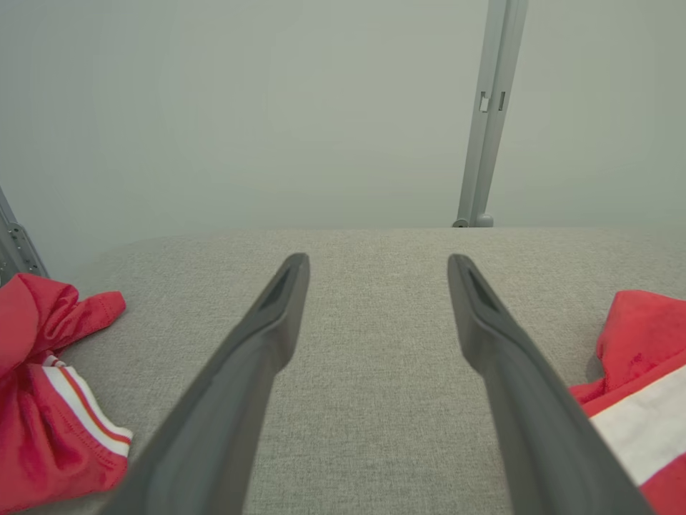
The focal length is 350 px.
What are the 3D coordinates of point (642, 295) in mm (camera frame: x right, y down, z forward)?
(216, 28, 235)

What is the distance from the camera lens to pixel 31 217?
2.503 feet

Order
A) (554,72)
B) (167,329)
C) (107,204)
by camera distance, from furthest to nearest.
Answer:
(107,204) → (554,72) → (167,329)

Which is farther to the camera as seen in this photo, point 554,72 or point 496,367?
point 554,72

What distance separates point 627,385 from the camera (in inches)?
7.56

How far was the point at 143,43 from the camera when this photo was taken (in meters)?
0.589

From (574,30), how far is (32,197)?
109.9 centimetres

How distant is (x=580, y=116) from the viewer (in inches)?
25.31

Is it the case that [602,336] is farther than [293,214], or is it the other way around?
[293,214]

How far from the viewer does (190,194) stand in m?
0.733

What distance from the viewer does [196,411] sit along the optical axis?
0.062m

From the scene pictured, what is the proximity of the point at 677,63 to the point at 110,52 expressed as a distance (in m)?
1.026

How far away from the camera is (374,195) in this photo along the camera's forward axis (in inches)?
28.72

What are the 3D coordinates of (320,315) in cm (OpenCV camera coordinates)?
(-1.9, 4.9, 30.2)

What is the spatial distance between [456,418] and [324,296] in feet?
0.500

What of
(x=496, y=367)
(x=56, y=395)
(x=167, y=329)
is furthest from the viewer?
(x=167, y=329)

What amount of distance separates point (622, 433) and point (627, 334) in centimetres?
6.9

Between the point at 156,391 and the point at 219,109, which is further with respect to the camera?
the point at 219,109

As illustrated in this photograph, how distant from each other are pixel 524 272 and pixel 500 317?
309 millimetres

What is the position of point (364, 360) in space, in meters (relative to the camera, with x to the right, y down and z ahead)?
(0.016, 0.076, 0.260)

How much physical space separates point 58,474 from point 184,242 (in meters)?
0.294

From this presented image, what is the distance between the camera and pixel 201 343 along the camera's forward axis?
0.283 m

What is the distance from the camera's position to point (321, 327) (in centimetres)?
28.9
